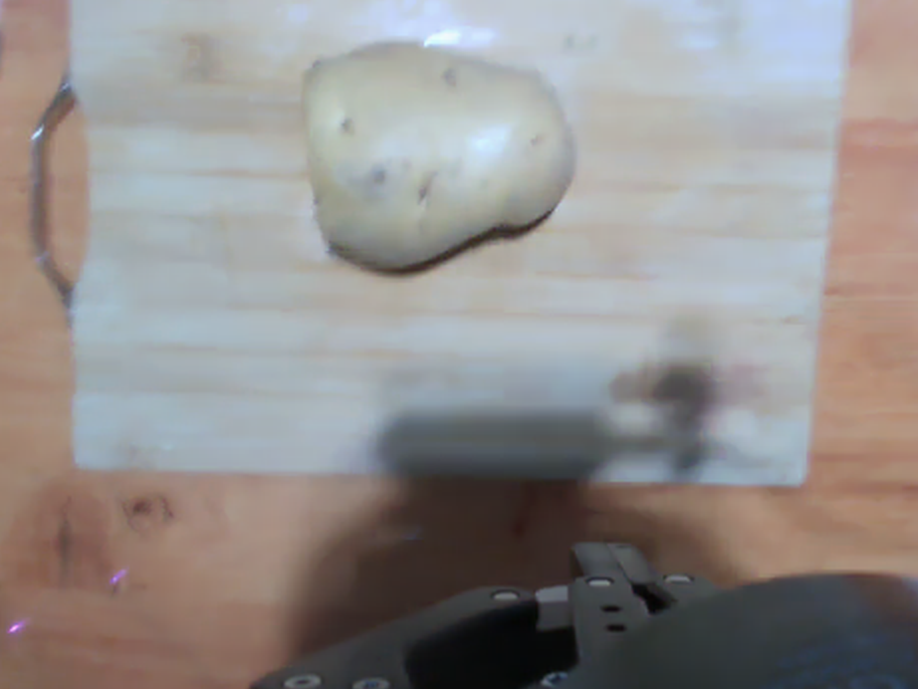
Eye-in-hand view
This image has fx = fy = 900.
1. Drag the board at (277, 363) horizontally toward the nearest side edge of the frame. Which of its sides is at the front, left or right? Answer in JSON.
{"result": "left"}
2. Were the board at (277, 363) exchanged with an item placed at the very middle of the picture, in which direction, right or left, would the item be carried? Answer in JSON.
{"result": "left"}
